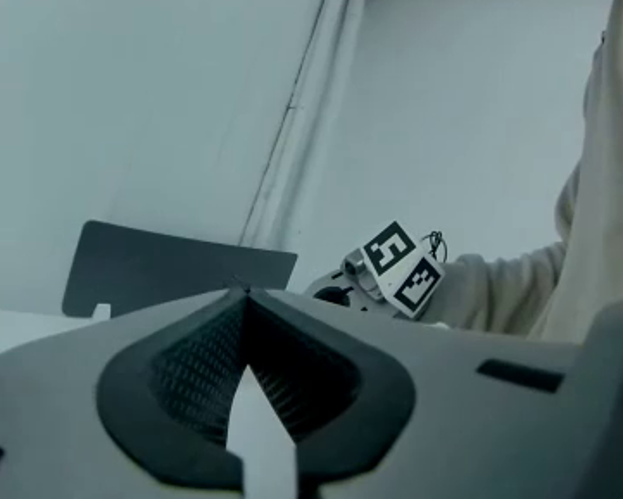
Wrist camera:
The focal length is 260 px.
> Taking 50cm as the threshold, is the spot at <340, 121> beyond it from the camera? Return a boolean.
True
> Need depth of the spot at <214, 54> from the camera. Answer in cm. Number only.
59.2
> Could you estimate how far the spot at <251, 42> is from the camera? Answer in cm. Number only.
68.4
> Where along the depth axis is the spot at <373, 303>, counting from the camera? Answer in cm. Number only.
32.4
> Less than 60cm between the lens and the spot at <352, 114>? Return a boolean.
False
